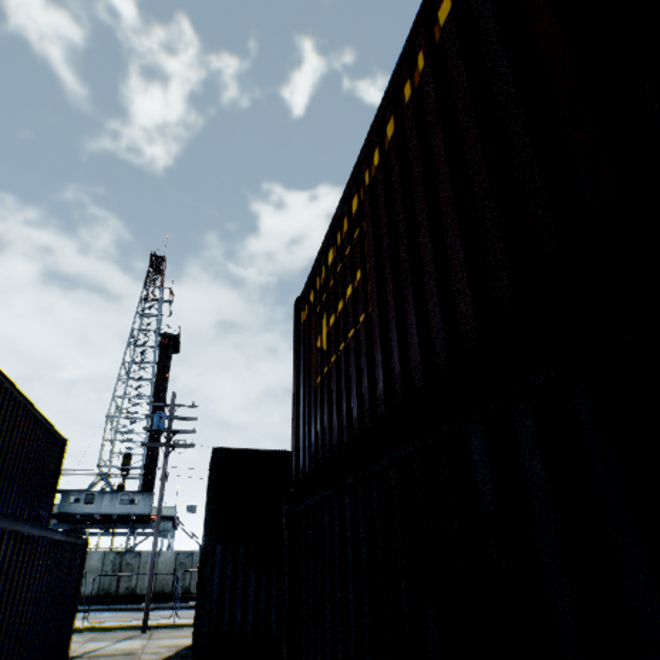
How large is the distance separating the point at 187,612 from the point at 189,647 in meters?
15.4

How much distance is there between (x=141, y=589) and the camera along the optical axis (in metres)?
30.7

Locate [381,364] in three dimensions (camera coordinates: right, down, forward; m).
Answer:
(0.39, 0.28, 3.45)

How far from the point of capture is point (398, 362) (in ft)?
10.3

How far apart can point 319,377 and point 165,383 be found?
45098 millimetres

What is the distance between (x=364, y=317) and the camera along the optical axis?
13.0 feet

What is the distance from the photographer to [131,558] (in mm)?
31369

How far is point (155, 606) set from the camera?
91.9 feet

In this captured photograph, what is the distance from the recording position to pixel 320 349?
5.39 metres

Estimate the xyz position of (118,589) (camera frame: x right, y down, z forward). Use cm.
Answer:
(-1479, 1828, 3029)

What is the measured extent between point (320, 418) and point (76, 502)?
3806 cm

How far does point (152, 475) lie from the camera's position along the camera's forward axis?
4220 centimetres

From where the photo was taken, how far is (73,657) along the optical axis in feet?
39.3

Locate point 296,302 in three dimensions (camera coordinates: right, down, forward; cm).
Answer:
(-51, -39, 694)

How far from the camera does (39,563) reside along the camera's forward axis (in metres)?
7.93
